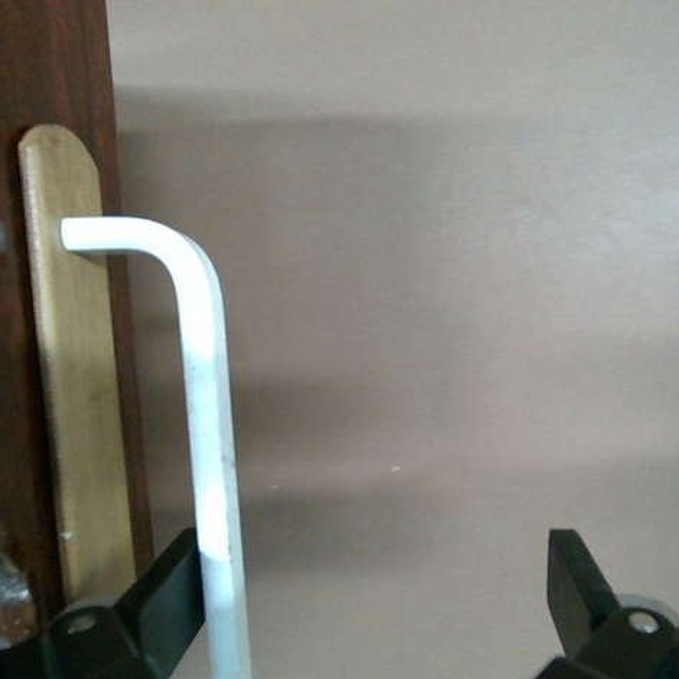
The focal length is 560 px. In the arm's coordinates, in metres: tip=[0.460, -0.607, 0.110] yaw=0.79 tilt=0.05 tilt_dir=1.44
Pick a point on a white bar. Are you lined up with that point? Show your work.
White bar: at (85, 234)
Going straight down, the gripper lands at: (389, 462)
Error right in the image ≈ -0.068 m
Error up in the image ≈ 0.093 m
Image right, in the arm's axes = (cos(yaw), sin(yaw)) = (cos(0.79), sin(0.79)) = (0.704, 0.710)
Image up, in the arm's axes = (-sin(yaw), cos(yaw)) = (-0.710, 0.704)
Move = error right × image right + error up × image up = -0.068 × (0.704, 0.710) + 0.093 × (-0.710, 0.704) = (-0.114, 0.017) m
New position = tip + move = (0.460, -0.607) + (-0.114, 0.017) = (0.346, -0.590) m
Distance to move = √((-0.114)² + 0.017²) = 0.115 m
Lined up (within 0.02 m)? 0.115 ≥ 0.02, so no
